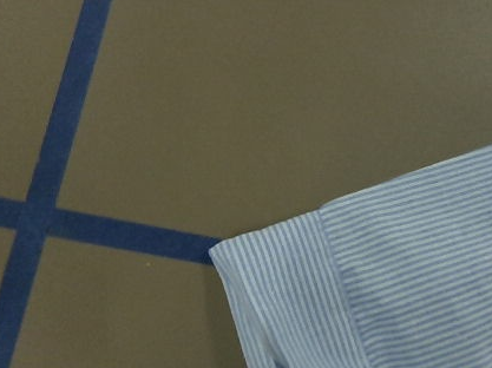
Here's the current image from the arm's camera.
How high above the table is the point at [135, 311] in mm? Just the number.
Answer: 0
